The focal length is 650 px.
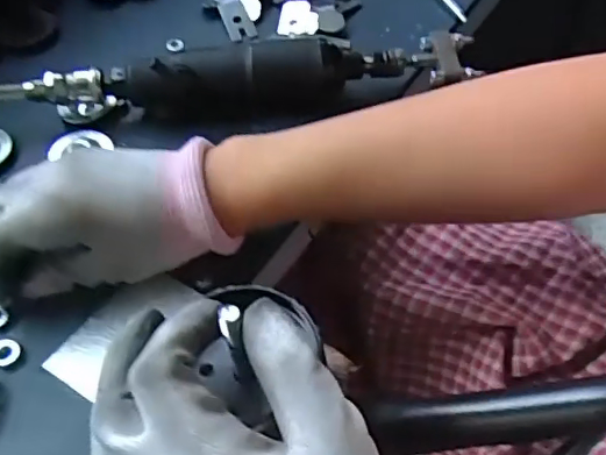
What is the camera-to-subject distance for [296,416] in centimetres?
22.1

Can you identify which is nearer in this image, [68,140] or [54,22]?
[68,140]

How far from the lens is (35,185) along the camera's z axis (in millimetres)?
305

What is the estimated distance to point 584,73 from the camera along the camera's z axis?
0.31 meters

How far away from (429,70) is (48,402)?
0.30 metres

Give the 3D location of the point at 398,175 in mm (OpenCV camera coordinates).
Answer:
(49, -27, 333)

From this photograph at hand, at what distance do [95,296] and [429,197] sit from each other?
0.18m

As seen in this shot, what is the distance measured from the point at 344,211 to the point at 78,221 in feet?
0.44

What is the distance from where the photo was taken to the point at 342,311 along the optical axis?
452 mm

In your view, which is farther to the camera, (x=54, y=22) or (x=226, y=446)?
(x=54, y=22)

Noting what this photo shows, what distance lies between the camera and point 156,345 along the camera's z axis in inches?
8.80

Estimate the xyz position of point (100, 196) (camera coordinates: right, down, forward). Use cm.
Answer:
(-9.4, -1.5, 30.1)

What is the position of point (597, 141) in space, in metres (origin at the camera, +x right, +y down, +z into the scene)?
(0.141, -0.041, 0.312)

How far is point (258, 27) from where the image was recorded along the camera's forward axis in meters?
0.49

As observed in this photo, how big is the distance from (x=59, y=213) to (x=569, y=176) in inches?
9.69

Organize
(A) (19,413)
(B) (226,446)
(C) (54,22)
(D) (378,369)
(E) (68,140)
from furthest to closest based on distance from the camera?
(C) (54,22)
(D) (378,369)
(E) (68,140)
(A) (19,413)
(B) (226,446)

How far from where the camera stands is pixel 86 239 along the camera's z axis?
0.30 m

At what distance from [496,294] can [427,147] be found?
0.446ft

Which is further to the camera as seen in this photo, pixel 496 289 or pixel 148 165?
pixel 496 289

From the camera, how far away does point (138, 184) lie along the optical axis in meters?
0.31

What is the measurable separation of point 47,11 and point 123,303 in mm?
285

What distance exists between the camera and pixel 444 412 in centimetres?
25.6

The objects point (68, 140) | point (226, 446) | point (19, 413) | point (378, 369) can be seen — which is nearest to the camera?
point (226, 446)
